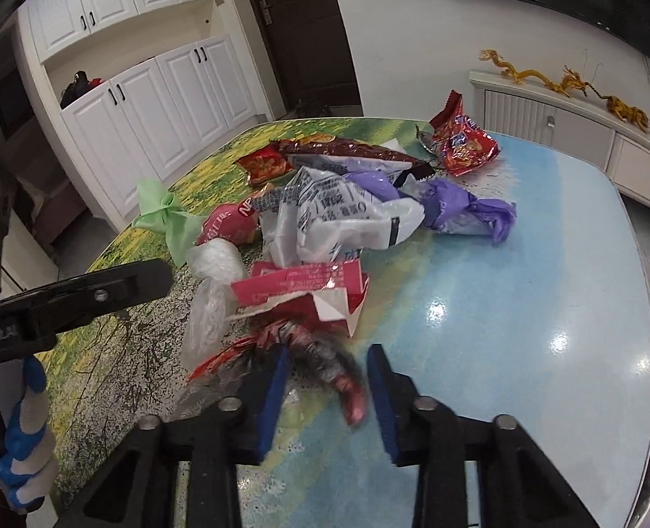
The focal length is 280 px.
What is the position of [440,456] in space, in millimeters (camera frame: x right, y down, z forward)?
(29, 48, 52)

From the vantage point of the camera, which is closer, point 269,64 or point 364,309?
point 364,309

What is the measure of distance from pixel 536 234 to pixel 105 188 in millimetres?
1854

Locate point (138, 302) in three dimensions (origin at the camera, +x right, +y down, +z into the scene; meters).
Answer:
(-0.085, 0.016, 0.104)

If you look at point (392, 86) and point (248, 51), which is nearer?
point (392, 86)

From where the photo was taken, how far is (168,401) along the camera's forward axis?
0.136 metres

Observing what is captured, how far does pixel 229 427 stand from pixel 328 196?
0.370ft

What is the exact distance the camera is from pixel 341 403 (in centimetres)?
11.7

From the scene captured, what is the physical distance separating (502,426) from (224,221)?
0.202 m

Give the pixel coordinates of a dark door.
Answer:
(305, 37)

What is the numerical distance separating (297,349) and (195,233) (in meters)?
0.158

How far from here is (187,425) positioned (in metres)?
0.068

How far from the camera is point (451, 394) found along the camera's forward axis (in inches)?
4.25

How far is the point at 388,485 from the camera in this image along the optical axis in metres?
0.087

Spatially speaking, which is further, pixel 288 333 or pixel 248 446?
pixel 288 333

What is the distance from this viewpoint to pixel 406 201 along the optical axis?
148 millimetres

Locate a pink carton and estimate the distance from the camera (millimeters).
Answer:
(305, 284), 132 millimeters

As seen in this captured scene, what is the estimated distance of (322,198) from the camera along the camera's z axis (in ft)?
0.453

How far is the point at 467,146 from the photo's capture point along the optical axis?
8.56 inches
